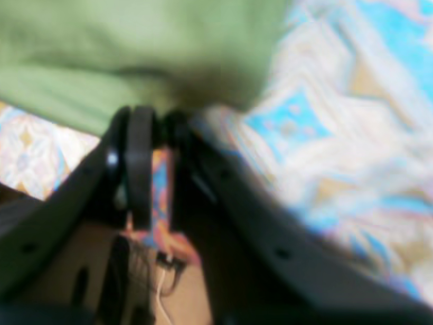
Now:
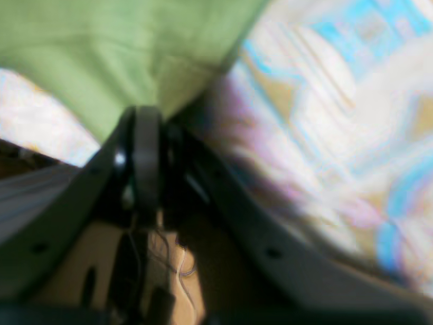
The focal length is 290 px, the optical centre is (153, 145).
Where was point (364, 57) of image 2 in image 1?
[282, 137]
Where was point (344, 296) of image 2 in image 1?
on the gripper
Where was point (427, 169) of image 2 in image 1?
[330, 226]
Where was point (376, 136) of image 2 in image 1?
[293, 198]
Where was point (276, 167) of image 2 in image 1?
hidden
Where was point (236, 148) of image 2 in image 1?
hidden
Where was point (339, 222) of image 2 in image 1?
hidden
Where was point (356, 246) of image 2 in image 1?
hidden
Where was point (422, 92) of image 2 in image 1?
[323, 167]
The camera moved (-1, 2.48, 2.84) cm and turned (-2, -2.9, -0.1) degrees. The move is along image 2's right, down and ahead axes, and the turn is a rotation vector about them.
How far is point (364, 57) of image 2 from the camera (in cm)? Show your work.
Same point in image 1: (282, 137)
Lens distortion: small
With the camera's turn undone = (282, 137) rotated by (2, 2.9, 0.1) degrees = (300, 127)
Parallax in y = 127 - 57 = 70 px
Pixels from centre = 127 - 145 = -18 px
Depth = (focal length * move down - pixels from centre * move ahead) / parallax = (290 * 2.48 - (-18) * 2.84) / 70 = (719.2 - (-51.12)) / 70 = 770.32 / 70 = 11.0 cm
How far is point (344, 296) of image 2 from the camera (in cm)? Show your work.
Same point in image 1: it moves with the camera, so can't triangulate
Estimated depth ~ 4.8 cm
